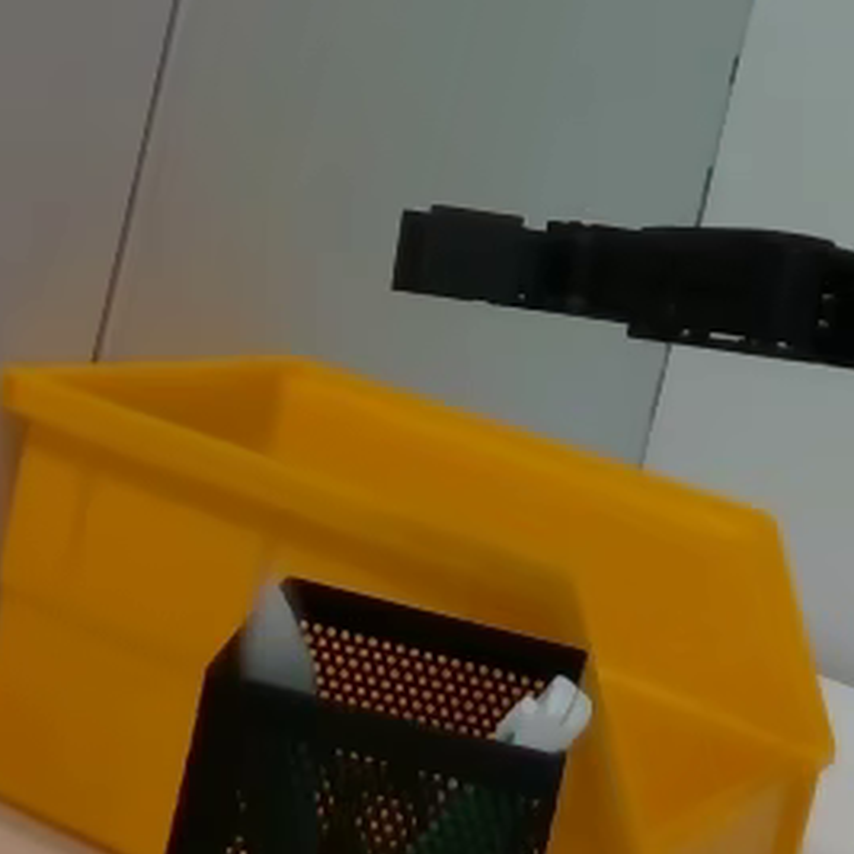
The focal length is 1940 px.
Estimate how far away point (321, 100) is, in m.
0.648
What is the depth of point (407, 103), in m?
0.692
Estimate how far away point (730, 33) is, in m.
0.915
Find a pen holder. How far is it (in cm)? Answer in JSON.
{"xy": [359, 798], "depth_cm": 37.2}
